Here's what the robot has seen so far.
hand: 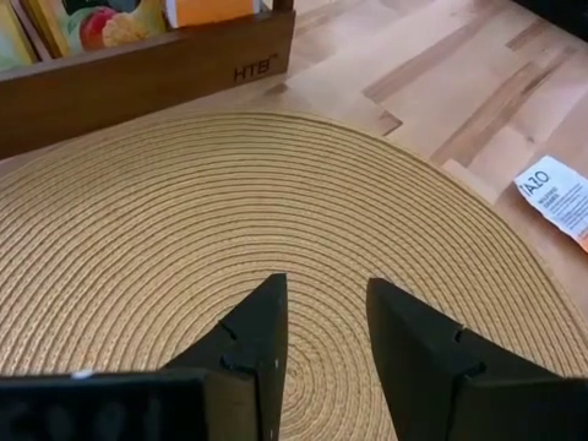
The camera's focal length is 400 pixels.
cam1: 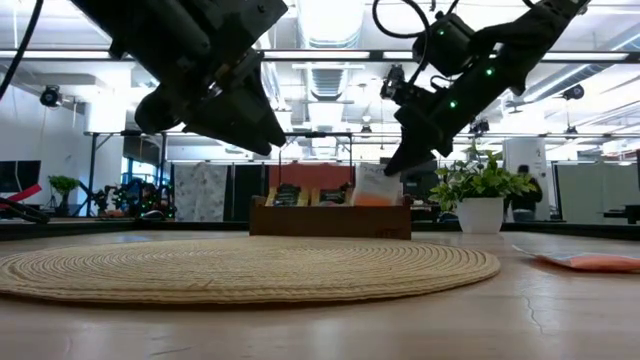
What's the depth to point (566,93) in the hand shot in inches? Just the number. 14.1
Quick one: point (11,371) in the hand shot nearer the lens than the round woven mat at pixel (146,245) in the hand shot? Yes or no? Yes.
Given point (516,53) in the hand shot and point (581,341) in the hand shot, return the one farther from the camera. point (516,53) in the hand shot
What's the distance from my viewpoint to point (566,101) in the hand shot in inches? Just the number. 13.9
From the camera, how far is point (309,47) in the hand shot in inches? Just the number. 13.2
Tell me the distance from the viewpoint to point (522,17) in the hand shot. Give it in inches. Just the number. 16.8
